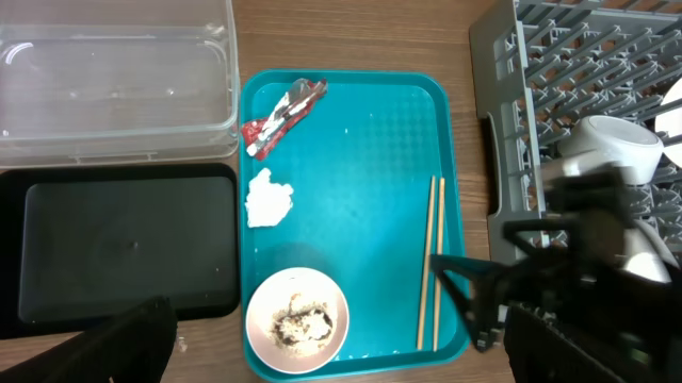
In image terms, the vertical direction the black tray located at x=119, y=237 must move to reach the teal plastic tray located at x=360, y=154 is up.
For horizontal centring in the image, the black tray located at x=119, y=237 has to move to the right.
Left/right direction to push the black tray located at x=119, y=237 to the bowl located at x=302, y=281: right.
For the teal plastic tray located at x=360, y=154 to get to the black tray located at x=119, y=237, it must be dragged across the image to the left.
